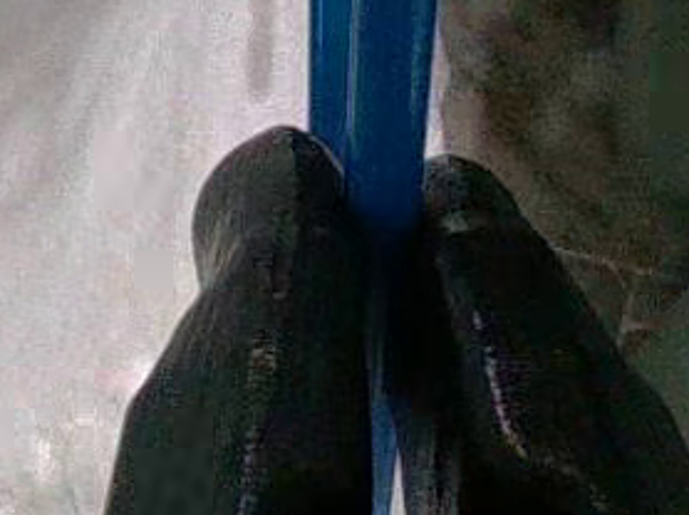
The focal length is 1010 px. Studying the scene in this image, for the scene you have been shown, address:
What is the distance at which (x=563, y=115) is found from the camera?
832mm

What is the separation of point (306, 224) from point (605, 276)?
2.519 feet

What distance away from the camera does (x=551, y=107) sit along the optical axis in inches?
32.79

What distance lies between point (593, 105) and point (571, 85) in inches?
0.96

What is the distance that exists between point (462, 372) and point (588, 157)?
79.0 cm

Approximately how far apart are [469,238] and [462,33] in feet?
2.579

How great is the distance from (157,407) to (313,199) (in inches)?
0.95

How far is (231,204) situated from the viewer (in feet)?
0.278

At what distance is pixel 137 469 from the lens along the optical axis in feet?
0.208

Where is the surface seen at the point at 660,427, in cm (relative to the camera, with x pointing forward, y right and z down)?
(6.9, 2.1, 1.1)

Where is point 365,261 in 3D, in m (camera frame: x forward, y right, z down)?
(0.083, 0.002, 0.000)

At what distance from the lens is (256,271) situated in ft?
0.242

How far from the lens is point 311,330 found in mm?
69

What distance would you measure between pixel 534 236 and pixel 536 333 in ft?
0.043

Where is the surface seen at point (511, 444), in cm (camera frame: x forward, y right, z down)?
(6.3, 1.0, 1.1)

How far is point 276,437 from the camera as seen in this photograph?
0.202ft

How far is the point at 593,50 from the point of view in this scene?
843 mm

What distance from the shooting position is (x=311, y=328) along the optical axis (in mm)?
69
